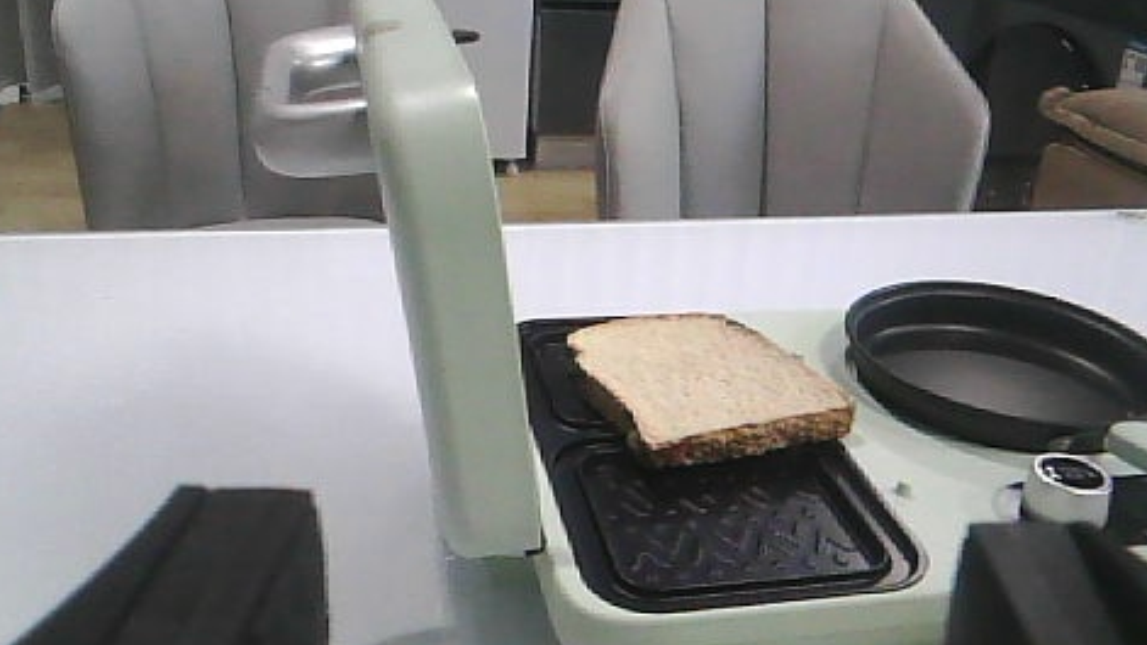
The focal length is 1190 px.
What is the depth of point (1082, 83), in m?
2.19
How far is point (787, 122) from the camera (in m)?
1.47
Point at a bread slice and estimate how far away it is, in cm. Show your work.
Position in the image: (697, 390)
Opposite edges: (590, 396), (823, 377)
Size in the image = sqrt((823 - 590)^2 + (396 - 377)^2) = 234 px
Actual size ≈ 11.0 cm
Depth = focal length * actual size / size in the image = 1190 * 11.0 / 234 = 55.9 cm
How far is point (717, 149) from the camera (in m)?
1.45
